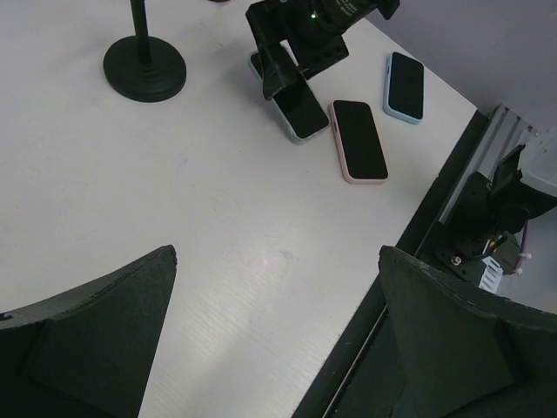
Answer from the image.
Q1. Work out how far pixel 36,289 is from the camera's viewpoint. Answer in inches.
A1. Somewhere near 14.1 inches.

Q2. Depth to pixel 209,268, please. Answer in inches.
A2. 16.3 inches, roughly.

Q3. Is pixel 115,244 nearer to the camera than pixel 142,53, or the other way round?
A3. I'd say pixel 115,244.

